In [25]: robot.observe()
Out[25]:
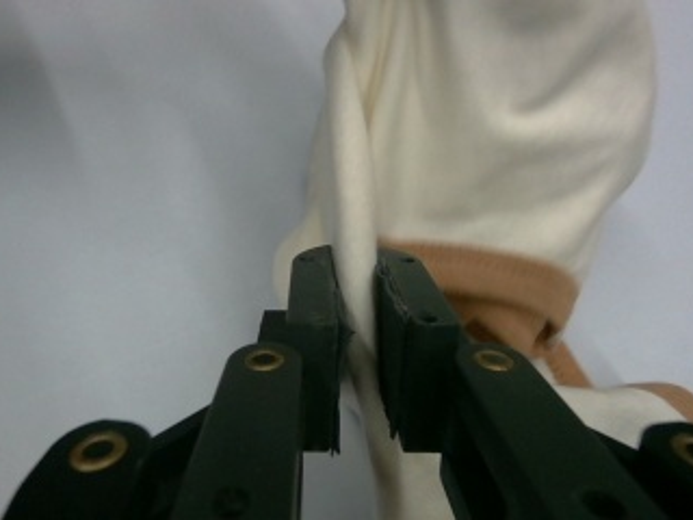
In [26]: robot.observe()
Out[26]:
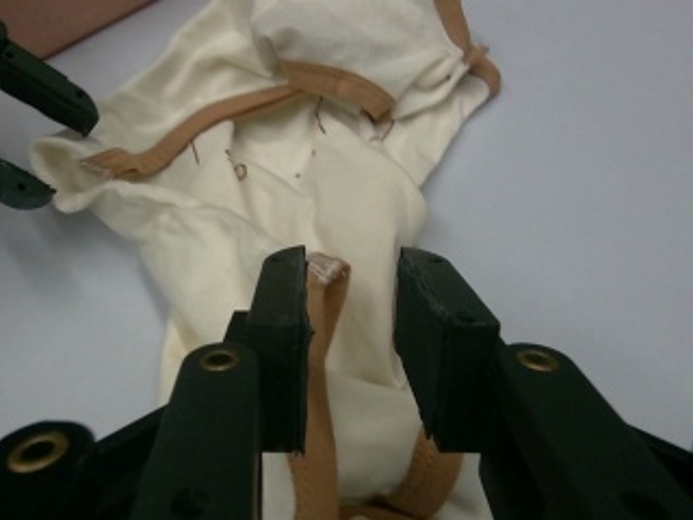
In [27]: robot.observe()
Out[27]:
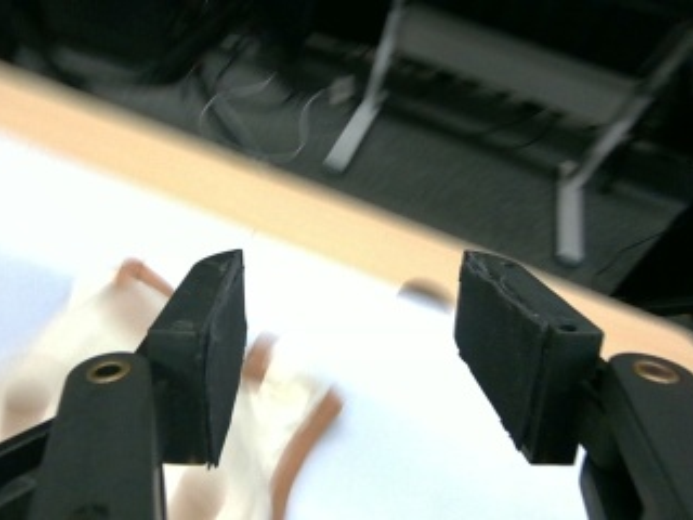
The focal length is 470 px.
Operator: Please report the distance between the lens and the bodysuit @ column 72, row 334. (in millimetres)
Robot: The bodysuit @ column 72, row 334 sits about 275 millimetres away.
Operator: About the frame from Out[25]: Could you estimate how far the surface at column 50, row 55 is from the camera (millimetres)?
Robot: It's about 188 millimetres away.
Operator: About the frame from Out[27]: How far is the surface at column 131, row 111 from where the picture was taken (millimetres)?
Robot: It's 1379 millimetres away.
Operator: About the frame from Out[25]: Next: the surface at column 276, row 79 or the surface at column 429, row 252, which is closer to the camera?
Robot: The surface at column 429, row 252 is in front.
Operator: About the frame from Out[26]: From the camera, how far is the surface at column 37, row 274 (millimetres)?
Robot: 202 millimetres or so.
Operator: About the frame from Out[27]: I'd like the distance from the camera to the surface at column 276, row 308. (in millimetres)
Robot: Looks like 322 millimetres.
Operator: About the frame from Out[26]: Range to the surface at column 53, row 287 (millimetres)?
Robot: The surface at column 53, row 287 sits about 198 millimetres away.
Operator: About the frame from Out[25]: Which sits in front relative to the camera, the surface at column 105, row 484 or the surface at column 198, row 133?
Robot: Looks like the surface at column 105, row 484.
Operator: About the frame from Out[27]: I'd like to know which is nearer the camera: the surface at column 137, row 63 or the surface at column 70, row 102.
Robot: Closer: the surface at column 70, row 102
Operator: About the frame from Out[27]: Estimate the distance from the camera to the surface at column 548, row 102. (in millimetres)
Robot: That's 1432 millimetres.
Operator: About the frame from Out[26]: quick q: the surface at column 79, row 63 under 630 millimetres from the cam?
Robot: yep
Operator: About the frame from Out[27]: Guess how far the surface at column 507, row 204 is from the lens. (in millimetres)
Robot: Maybe 1496 millimetres.
